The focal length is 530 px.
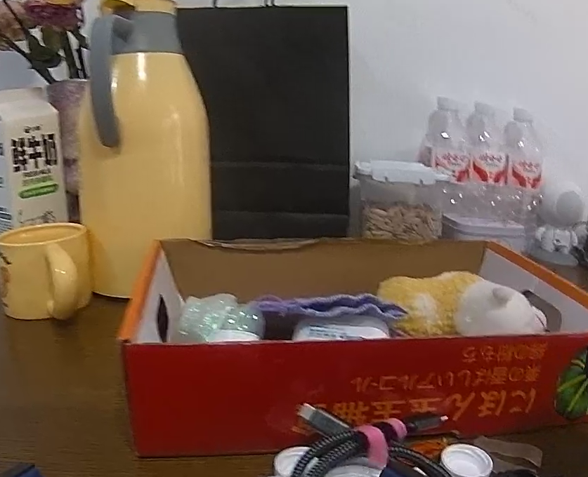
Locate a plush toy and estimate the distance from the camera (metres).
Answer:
(460, 305), 0.386 metres

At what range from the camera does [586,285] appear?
0.653 metres

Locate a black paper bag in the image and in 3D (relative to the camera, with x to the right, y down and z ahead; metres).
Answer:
(272, 115), at (-0.023, -0.151, 0.630)

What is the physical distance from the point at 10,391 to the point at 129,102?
0.286 m

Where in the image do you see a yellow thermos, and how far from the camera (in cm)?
[144,165], 48.4 cm

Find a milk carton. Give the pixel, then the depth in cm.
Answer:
(24, 157), 53.9 cm

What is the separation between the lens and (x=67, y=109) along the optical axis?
0.574 meters

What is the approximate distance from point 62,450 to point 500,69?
0.771 meters

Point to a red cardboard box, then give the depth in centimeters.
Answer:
(355, 402), 26.7 centimeters

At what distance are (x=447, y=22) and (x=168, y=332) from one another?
629 mm

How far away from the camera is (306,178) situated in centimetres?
64.5

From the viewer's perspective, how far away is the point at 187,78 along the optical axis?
1.696 ft

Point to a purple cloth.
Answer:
(327, 307)

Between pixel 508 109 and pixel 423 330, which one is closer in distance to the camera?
pixel 423 330

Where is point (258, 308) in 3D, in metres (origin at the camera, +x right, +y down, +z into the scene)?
(-0.024, 0.048, 0.354)

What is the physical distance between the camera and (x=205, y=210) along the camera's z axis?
55.0 centimetres

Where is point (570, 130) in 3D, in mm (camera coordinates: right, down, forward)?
(460, -197, 775)

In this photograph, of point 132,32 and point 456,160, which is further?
point 456,160

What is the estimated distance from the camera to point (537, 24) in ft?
2.401

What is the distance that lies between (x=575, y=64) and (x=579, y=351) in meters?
0.659

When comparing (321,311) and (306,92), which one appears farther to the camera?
(306,92)

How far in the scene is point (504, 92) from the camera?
75.4cm

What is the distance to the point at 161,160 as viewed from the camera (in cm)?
49.2
